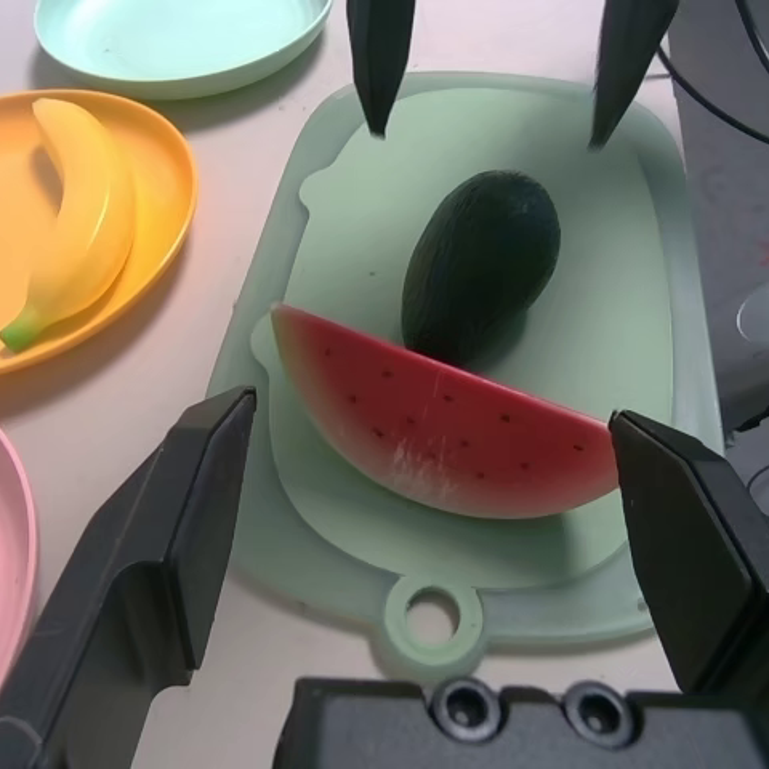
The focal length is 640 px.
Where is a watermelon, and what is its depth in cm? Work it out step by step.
Location: (430, 439)
Endpoints: (292, 380), (603, 496)
Apparent size = √((603 - 292)² + (496 - 380)²) = 332 px
Actual size ≈ 11.0 cm
Depth = focal length × actual size / apparent size = 640 × 11.0 / 332 = 21.2 cm
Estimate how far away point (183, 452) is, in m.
0.097
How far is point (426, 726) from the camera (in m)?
0.057
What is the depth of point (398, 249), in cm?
31.9
